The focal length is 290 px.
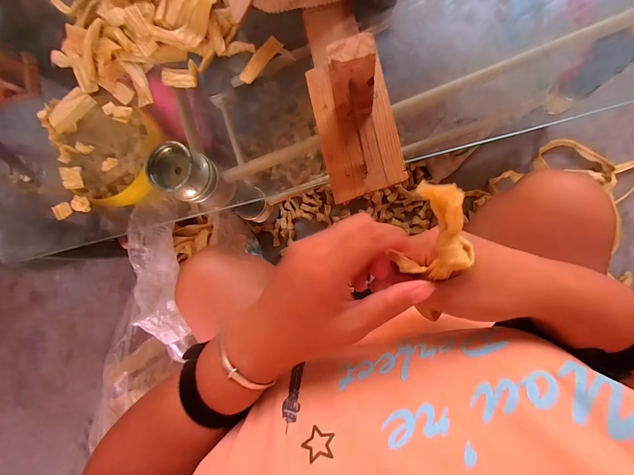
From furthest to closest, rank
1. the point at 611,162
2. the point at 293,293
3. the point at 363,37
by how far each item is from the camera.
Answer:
the point at 611,162 → the point at 363,37 → the point at 293,293

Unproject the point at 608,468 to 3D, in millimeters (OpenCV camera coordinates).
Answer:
(156, 124, 154)

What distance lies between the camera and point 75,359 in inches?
35.42

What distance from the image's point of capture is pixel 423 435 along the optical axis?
0.189 metres

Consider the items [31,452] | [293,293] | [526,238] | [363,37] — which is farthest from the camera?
[31,452]

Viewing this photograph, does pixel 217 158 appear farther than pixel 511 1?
Yes

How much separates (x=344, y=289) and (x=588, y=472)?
0.161 meters

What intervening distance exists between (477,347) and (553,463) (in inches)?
3.01

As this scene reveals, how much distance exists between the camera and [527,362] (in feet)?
0.669

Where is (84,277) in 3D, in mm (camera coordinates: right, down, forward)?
(-750, 130, 934)

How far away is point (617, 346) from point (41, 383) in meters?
1.341

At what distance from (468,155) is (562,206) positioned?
48.2cm

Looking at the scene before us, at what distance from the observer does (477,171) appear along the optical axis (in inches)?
30.82

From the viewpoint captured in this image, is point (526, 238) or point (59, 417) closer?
point (526, 238)

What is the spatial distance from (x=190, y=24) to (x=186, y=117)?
161 mm

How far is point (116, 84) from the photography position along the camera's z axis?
41.7 centimetres

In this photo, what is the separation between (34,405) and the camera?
0.912m

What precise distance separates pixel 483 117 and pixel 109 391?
3.479 ft

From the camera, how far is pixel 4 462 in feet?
2.887

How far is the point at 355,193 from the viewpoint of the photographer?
13.21 inches

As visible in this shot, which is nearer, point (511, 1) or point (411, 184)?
point (511, 1)

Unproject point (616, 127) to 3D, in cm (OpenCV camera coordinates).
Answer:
(74.0, -27.2, 71.3)

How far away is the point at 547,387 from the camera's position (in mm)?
190
